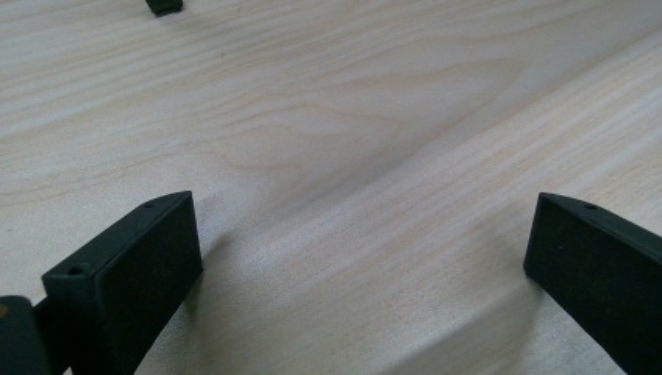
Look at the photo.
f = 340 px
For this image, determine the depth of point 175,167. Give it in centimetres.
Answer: I'd say 15.3 cm.
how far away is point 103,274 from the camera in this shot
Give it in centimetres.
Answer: About 6.3 cm.
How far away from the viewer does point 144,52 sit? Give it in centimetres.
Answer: Estimated at 18.7 cm.
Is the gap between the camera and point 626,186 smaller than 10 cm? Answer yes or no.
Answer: no
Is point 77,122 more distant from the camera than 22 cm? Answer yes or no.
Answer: no
